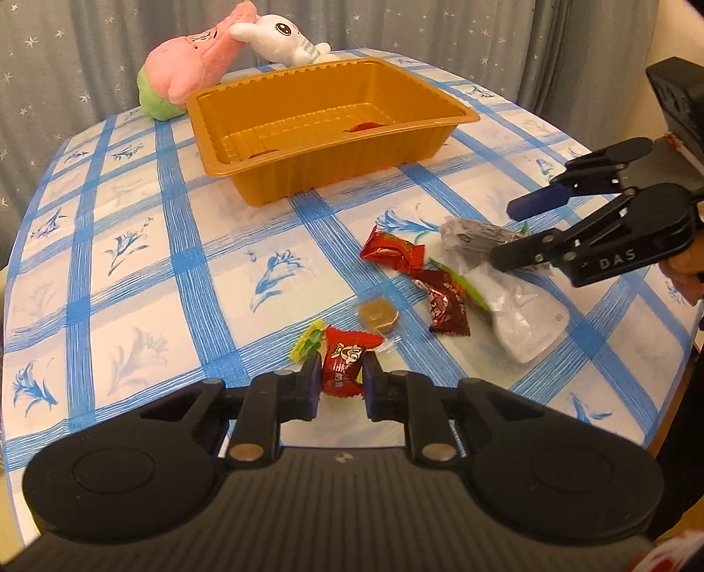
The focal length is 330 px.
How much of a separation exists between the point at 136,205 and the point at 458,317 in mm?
327

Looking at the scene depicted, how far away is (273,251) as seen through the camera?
25.4 centimetres

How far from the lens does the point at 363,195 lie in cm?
29.8

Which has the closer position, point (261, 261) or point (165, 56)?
point (261, 261)

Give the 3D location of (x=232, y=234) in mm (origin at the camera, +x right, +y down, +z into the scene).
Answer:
(-94, -37, 266)

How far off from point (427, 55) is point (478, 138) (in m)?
0.681

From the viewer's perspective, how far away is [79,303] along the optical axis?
218mm

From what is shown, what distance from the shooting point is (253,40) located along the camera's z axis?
1.297 ft

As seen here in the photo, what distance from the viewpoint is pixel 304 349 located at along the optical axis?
194 millimetres

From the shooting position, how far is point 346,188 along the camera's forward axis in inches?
11.96

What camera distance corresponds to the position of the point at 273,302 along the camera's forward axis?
0.224 m

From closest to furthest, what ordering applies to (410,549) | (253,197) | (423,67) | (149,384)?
(410,549)
(149,384)
(253,197)
(423,67)

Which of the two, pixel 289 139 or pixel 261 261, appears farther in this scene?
pixel 289 139

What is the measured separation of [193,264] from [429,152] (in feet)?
0.853

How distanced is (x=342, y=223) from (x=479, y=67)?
1139mm

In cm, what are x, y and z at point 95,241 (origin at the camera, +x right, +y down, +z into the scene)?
(-25.3, -3.8, 26.4)

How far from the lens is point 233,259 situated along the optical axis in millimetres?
248

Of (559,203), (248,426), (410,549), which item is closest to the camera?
(410,549)

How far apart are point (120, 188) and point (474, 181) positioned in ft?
1.326

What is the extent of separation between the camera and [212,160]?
22.8cm

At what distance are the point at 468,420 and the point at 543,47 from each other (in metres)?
1.522

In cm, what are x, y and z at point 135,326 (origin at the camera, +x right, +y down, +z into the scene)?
(-15.5, 3.6, 20.8)

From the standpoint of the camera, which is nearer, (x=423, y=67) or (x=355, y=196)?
(x=355, y=196)
